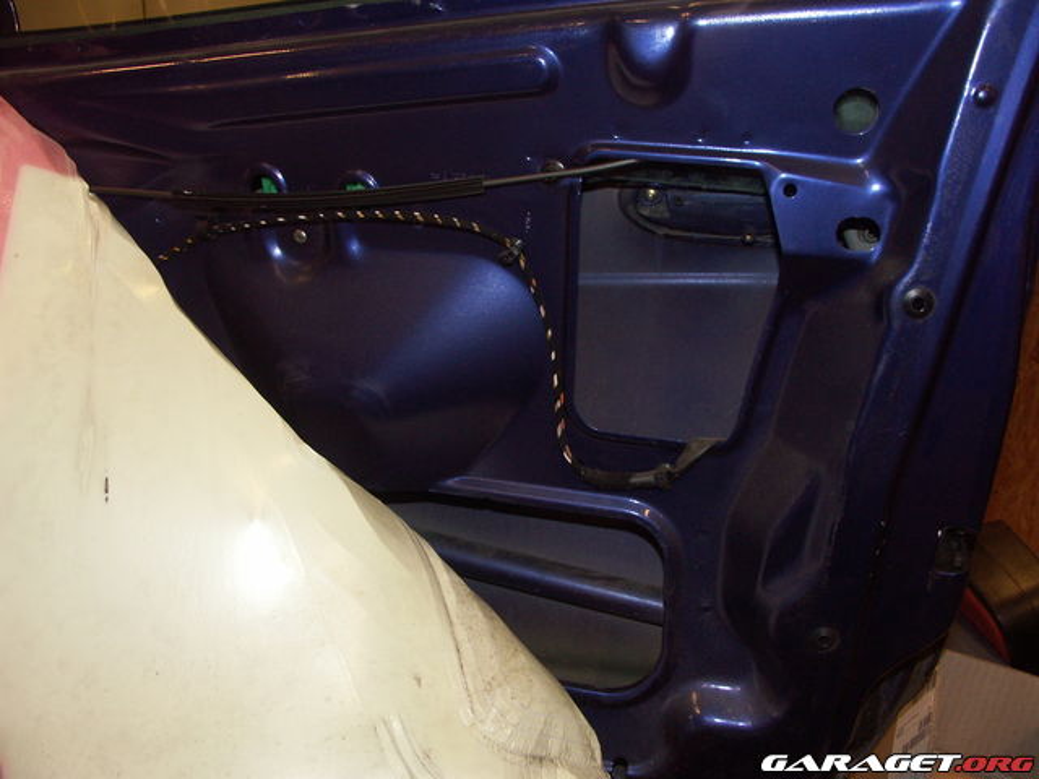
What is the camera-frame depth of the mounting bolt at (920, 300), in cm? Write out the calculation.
Opposite edges: (902, 302), (935, 302)
Actual span parallel to the image plane ~ 2.6 cm
Span in pixels = 935 - 902 = 33 px
Focal length ~ 840 px
Depth = focal length * actual span / span in pixels = 840 * 2.6 / 33 = 66.2 cm
